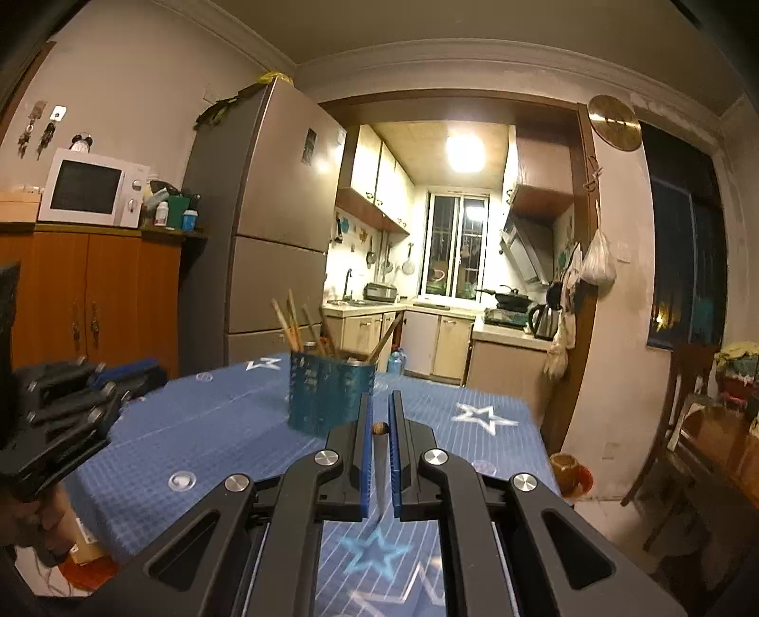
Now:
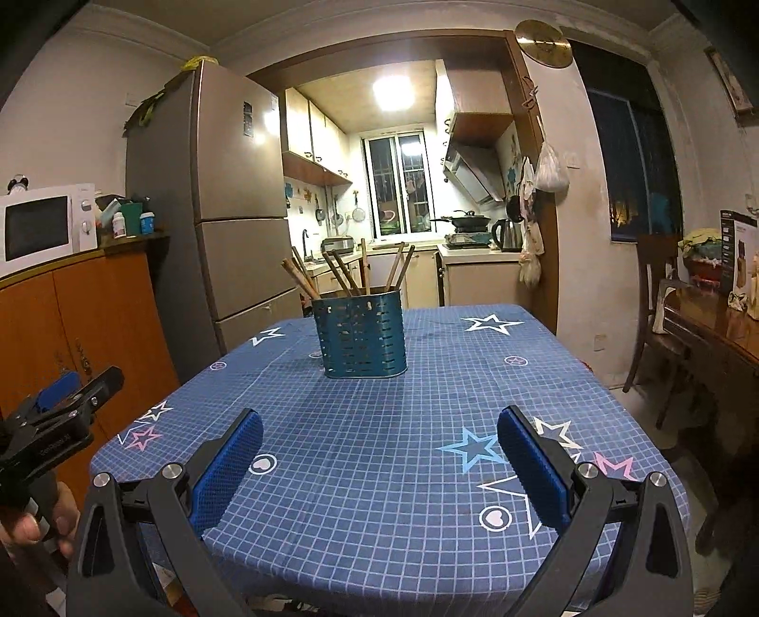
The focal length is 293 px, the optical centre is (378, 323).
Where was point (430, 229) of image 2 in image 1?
[475, 298]
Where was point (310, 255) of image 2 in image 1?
[349, 295]
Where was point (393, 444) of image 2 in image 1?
hidden
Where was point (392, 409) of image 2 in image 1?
hidden
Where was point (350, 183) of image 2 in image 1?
[407, 234]
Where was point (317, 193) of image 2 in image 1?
[372, 235]
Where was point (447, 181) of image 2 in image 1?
[502, 253]
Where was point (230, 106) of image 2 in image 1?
[295, 129]
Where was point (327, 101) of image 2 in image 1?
[401, 146]
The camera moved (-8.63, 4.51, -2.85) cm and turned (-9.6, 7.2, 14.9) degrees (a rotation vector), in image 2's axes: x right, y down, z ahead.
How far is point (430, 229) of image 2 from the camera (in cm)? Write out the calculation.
In image 1: (475, 298)
Lens distortion: small
With the camera's turn undone = (475, 298) rotated by (9.6, -7.2, -14.9) degrees = (423, 230)
Shift in x = 423 - 430 = -7 px, too small to triangulate
Estimated depth: about 349.1 cm
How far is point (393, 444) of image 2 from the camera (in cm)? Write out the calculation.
In image 1: hidden, so can't triangulate
Estimated depth: about 31.5 cm
